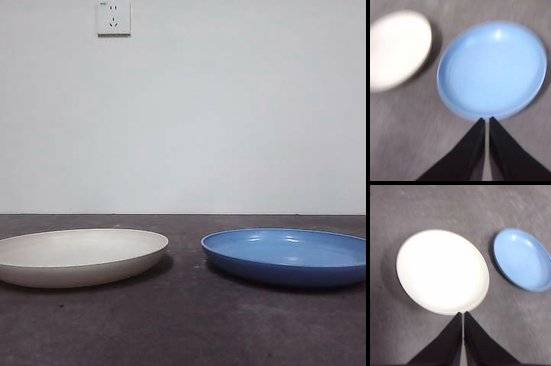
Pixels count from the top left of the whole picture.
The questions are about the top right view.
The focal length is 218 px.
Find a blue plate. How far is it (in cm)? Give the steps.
Position in the image: (492, 69)
Opposite edges: (437, 74), (547, 67)
Size in pixels = √((547 − 437)² + (74 − 67)²) = 110 px
Actual size ≈ 19.5 cm
Distance from the camera = focal length × actual size ÷ size in pixels = 218 × 19.5 ÷ 110 = 38.6 cm
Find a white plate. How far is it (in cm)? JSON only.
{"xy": [390, 49], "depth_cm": 49.7}
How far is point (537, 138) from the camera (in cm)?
33.6
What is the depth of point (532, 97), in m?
0.34
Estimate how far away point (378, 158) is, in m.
0.39
